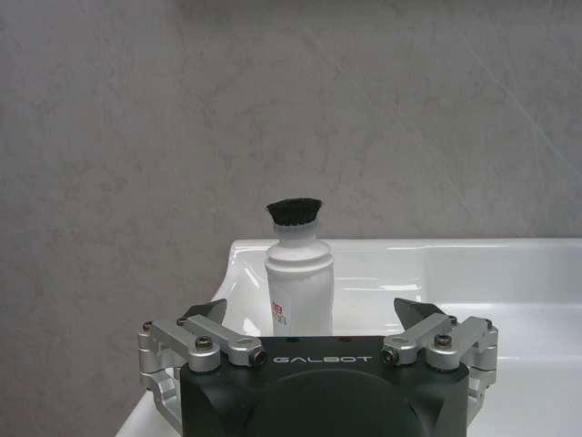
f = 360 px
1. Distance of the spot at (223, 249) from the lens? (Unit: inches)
That's 17.0 inches.
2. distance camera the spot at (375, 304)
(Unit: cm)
36.4 centimeters from the camera.
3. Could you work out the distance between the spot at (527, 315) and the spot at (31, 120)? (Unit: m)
It's about 0.591 meters.
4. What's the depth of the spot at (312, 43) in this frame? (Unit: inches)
14.6 inches from the camera.
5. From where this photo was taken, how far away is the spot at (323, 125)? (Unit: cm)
Its depth is about 39.0 centimeters.
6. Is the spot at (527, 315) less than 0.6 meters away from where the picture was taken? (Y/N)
Y
